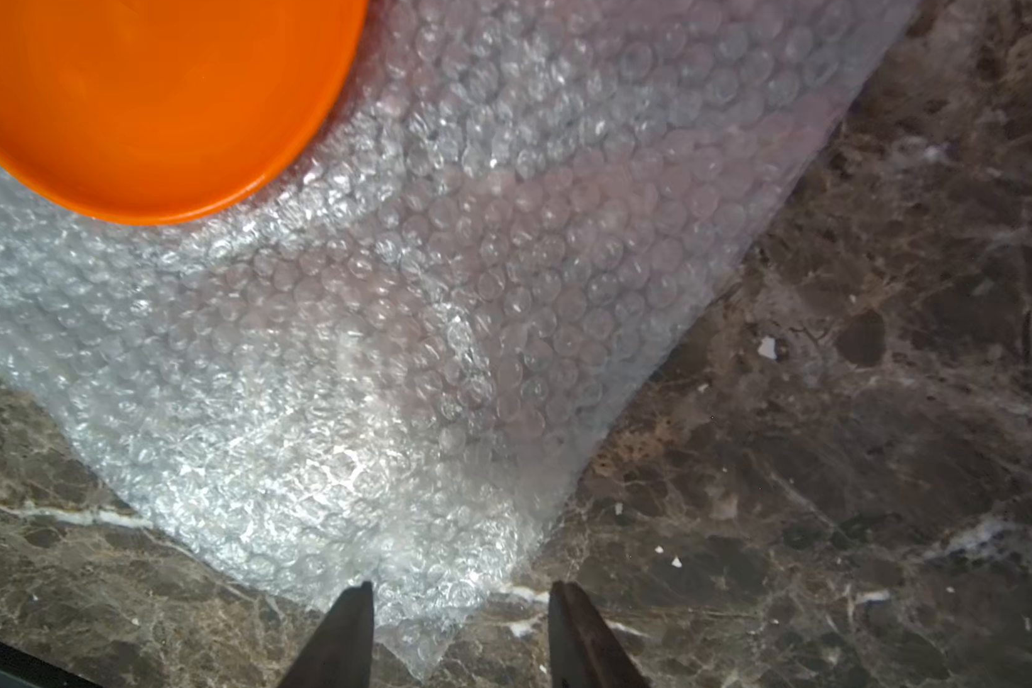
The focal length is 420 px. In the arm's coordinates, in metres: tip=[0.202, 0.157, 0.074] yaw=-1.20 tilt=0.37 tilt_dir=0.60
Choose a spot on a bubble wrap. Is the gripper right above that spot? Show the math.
Bubble wrap: pixel (341, 372)
Where the gripper would land: (471, 494)
Error right in the picture ≈ -0.048 m
Error up in the picture ≈ 0.042 m
Picture right, in the arm's axes = (cos(yaw), sin(yaw)) = (cos(-1.20), sin(-1.20)) = (0.362, -0.932)
Picture up, in the arm's axes = (-sin(yaw), cos(yaw)) = (0.932, 0.362)
Move = error right · picture right + error up · picture up = -0.048 · (0.362, -0.932) + 0.042 · (0.932, 0.362) = (0.022, 0.060) m
New position = tip + move = (0.202, 0.157) + (0.022, 0.060) = (0.224, 0.217) m
Length of the move = √(0.022² + 0.060²) = 0.064 m
Lined up (within 0.02 m)? 0.064 ≥ 0.02, so no
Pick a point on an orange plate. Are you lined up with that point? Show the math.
Orange plate: pixel (144, 97)
Where the gripper would land: (471, 494)
Error right in the picture ≈ -0.112 m
Error up in the picture ≈ 0.129 m
Picture right, in the arm's axes = (cos(yaw), sin(yaw)) = (cos(-1.20), sin(-1.20)) = (0.362, -0.932)
Picture up, in the arm's axes = (-sin(yaw), cos(yaw)) = (0.932, 0.362)
Move = error right · picture right + error up · picture up = -0.112 · (0.362, -0.932) + 0.129 · (0.932, 0.362) = (0.080, 0.151) m
New position = tip + move = (0.202, 0.157) + (0.080, 0.151) = (0.282, 0.308) m
Length of the move = √(0.080² + 0.151²) = 0.171 m
Lined up (within 0.02 m)? 0.171 ≥ 0.02, so no
